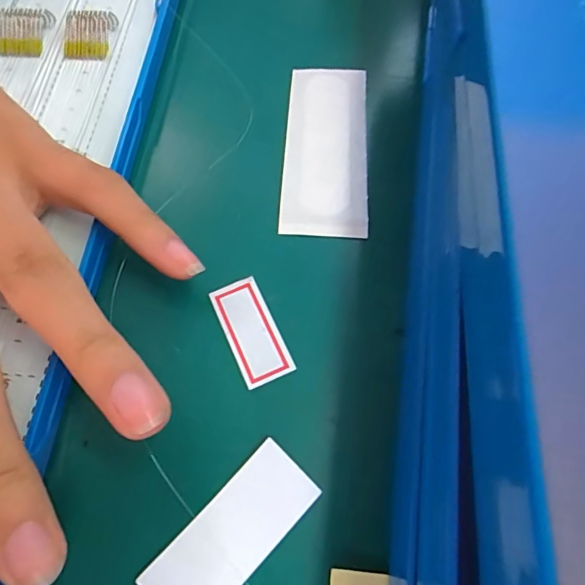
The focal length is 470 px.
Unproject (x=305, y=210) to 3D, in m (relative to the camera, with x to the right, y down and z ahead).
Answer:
(0.004, -0.028, 0.162)

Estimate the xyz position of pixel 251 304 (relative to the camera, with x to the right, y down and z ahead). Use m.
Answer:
(-0.013, 0.004, 0.148)

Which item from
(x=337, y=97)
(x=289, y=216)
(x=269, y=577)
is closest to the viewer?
(x=269, y=577)

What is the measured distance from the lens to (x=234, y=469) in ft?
0.414

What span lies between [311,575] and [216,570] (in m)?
0.023

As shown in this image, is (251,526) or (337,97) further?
(337,97)

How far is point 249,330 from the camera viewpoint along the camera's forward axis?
0.144 metres

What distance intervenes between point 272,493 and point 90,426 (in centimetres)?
5.3

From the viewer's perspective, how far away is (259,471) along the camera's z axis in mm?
125

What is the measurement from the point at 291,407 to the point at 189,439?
2.9 centimetres

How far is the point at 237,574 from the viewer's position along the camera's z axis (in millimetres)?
116

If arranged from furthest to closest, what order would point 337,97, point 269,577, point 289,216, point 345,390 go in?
point 337,97 > point 289,216 > point 345,390 > point 269,577

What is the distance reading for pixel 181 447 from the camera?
0.425 ft

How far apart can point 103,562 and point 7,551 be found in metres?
0.023

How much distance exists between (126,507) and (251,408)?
0.040 meters

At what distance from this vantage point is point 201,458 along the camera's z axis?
0.420 feet

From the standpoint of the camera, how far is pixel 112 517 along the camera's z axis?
12.2cm

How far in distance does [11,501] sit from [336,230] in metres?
0.115

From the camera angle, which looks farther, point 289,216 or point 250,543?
point 289,216

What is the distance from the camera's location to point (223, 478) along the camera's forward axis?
0.126m

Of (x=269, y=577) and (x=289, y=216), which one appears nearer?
(x=269, y=577)

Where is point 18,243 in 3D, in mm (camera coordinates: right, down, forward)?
(-70, -13, 121)

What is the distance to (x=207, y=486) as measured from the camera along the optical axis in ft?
0.410
